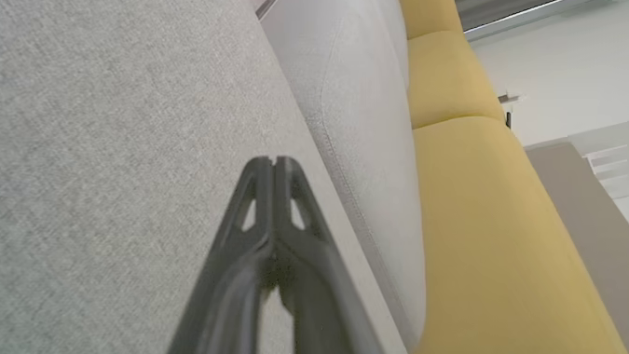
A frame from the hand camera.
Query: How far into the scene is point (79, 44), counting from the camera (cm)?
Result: That's 16.2 cm.
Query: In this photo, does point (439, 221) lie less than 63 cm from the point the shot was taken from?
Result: No.
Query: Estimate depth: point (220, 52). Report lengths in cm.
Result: Maybe 27.1 cm.
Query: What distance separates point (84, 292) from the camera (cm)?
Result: It's roughly 14.3 cm from the lens.
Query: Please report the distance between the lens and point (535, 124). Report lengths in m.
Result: Roughly 2.049 m from the viewpoint.
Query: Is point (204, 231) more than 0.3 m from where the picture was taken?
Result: No.
